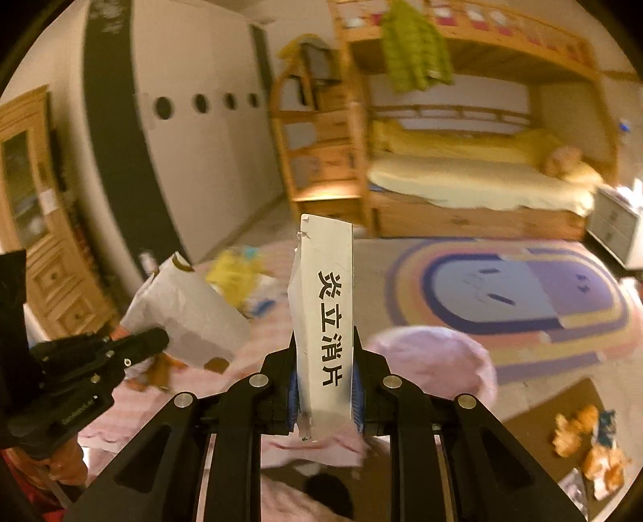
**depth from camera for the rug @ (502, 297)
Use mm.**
837

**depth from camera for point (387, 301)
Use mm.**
977

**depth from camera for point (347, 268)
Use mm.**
92

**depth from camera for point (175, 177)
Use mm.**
1239

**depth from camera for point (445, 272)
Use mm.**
1055

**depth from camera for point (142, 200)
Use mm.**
1038

